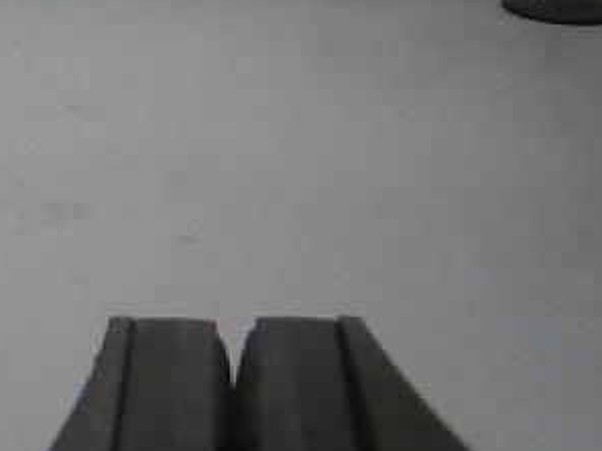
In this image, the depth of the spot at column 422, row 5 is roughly 3.5 m.
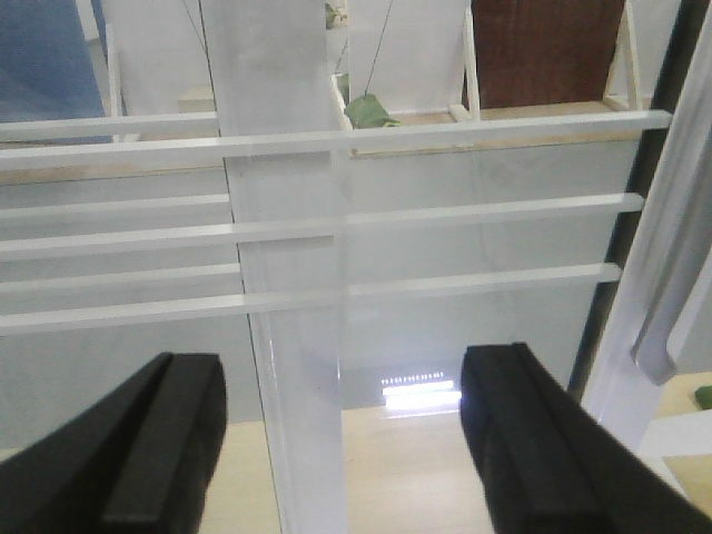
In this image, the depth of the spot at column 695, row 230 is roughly 0.4 m.
